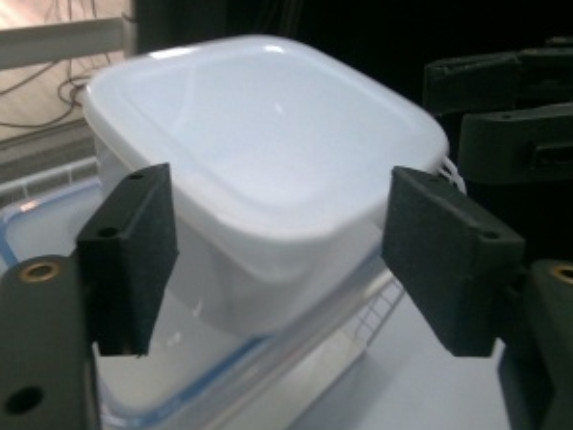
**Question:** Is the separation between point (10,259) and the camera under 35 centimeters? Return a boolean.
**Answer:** true

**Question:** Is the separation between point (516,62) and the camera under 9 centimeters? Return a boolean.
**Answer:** false

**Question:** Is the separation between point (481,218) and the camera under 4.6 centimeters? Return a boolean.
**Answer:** false

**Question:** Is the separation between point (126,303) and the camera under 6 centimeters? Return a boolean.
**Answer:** false

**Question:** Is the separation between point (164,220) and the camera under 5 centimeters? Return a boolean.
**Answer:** false

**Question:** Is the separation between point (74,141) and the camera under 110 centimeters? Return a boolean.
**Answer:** false

